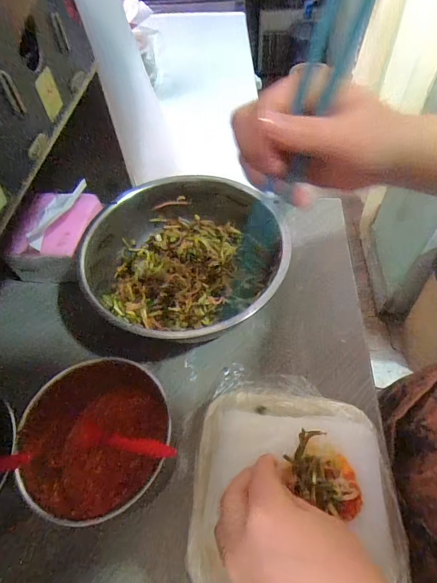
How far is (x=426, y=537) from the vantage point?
30.1 cm

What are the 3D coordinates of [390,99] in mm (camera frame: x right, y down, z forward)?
(699, -781, 1422)

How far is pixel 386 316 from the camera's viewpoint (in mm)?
1411

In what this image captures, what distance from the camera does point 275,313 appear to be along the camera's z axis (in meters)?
0.406

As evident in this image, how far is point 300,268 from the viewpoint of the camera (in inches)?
17.17

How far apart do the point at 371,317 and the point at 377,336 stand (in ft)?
0.264

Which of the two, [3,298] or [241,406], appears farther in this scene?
[3,298]

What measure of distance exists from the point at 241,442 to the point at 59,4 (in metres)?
0.382

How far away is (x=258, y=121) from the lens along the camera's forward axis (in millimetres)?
194

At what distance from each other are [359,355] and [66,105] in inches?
14.60

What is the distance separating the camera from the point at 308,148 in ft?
0.644

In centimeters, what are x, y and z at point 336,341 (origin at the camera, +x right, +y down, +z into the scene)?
(13.1, 5.5, 38.9)

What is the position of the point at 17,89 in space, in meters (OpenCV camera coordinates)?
(-0.157, -0.158, 0.273)

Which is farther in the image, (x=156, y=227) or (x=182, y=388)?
(x=156, y=227)

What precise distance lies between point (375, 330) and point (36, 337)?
4.317 feet

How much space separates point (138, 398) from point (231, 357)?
106 mm

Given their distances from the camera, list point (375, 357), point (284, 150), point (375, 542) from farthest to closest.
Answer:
point (375, 357)
point (375, 542)
point (284, 150)

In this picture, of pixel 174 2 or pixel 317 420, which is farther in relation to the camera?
pixel 174 2

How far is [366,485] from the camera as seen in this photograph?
0.265 meters

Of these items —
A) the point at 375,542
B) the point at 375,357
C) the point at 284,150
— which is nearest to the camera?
the point at 284,150

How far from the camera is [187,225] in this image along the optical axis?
1.524 feet

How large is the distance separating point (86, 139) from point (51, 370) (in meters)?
0.274

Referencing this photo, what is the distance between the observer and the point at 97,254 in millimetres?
409
